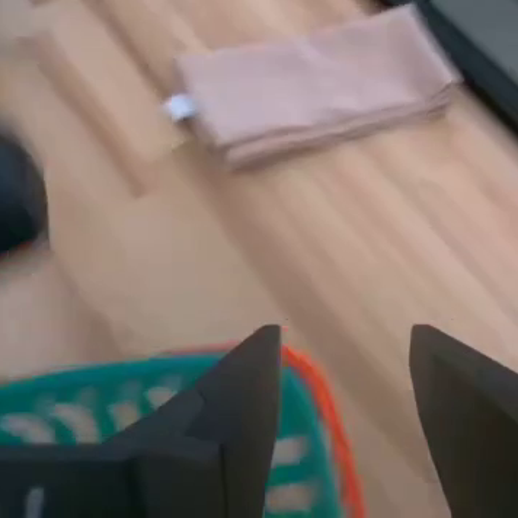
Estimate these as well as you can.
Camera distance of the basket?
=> about 0.284 meters
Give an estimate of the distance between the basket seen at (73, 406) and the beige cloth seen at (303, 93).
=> about 0.304 meters
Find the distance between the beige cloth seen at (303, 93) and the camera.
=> about 0.417 meters
